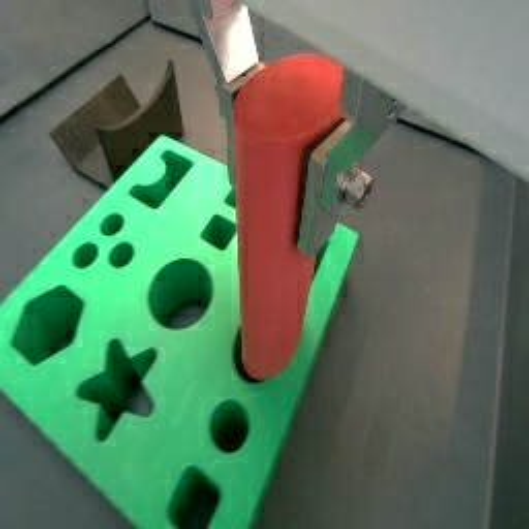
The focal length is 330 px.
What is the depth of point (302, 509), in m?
0.23
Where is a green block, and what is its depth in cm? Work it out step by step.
Pixel: (153, 331)
Endpoints: (31, 271), (299, 405)
Span in the image = sqrt((299 - 31)^2 + (405 - 271)^2) = 300 px
True span ≈ 23.6 cm
Distance from the camera = focal length * true span / span in the image = 330 * 23.6 / 300 = 26.0 cm
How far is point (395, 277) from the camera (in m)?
0.33
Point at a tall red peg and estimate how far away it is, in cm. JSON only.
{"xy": [275, 207], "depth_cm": 12.8}
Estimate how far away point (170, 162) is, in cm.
35.6
